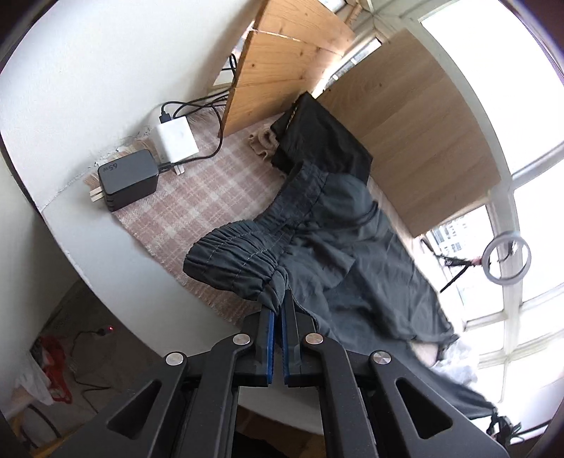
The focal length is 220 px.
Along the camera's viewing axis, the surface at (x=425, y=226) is 60.4 centimetres out.
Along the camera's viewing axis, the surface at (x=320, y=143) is 39.0 centimetres out.
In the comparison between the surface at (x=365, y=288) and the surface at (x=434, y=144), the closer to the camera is the surface at (x=365, y=288).
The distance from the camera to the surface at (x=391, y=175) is 57.3 centimetres.
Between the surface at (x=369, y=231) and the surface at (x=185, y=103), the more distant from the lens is the surface at (x=369, y=231).
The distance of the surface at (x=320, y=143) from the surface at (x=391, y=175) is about 31.3 centimetres.
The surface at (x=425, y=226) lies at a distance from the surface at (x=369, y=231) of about 41.7 centimetres.
